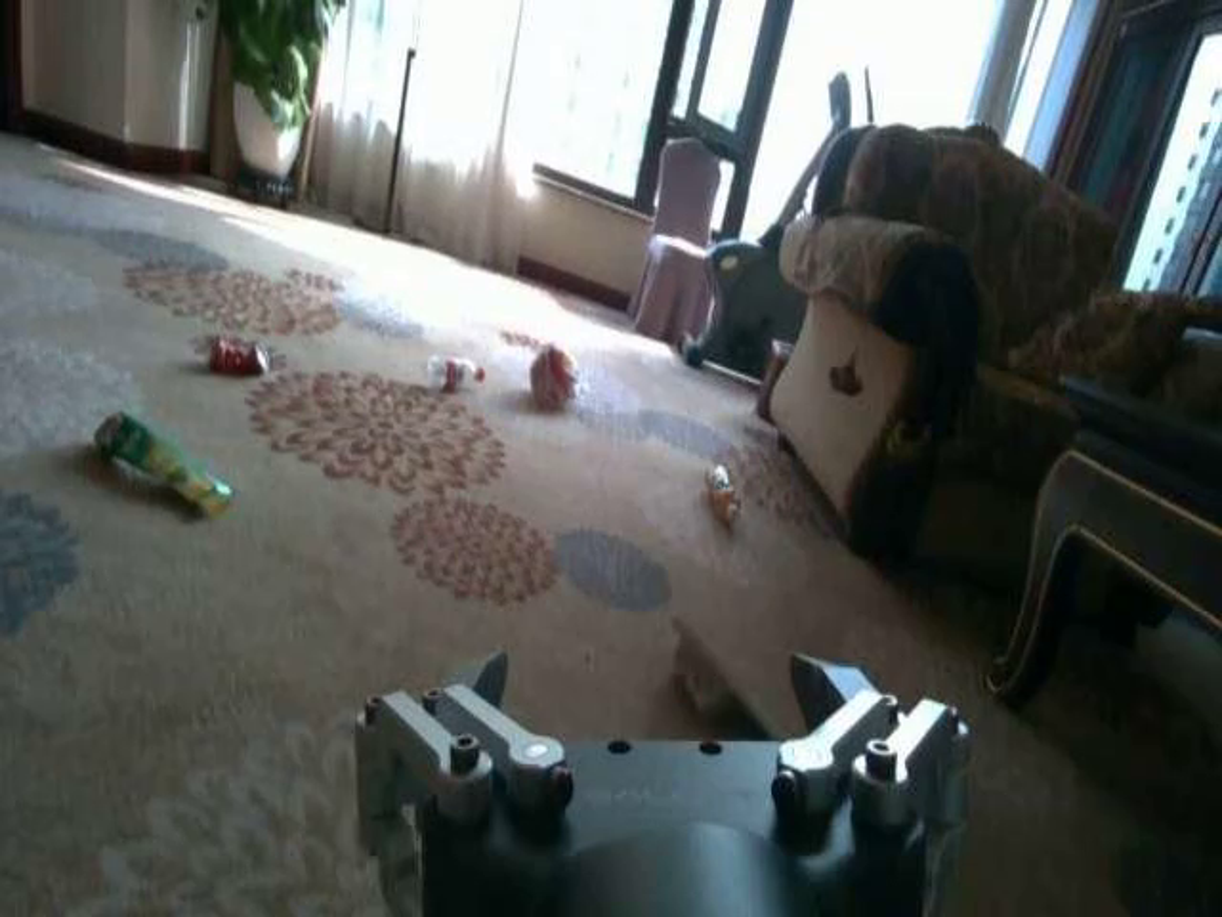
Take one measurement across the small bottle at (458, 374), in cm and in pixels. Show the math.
Physical span ≈ 16.7 cm
Edges: (428, 374), (484, 374)
Span in the image = 484 - 428 = 56 px
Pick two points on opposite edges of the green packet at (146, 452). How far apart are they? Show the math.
Physical span ≈ 24.6 cm
Edges: (99, 426), (230, 501)
Span in the image = √((230 - 99)² + (501 - 426)²) = 151 px
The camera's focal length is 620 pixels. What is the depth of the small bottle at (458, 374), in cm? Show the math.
Depth = focal length × physical span / span in the image = 620 × 16.7 / 56 = 184.9 cm
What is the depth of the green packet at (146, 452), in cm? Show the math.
Depth = focal length × physical span / span in the image = 620 × 24.6 / 151 = 101.0 cm
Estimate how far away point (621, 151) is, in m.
4.05
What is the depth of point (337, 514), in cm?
107.6
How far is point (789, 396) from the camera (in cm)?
231.3
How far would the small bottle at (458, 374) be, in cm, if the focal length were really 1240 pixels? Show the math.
Depth = focal length × physical span / span in the image = 1240 × 16.7 / 56 = 369.8 cm
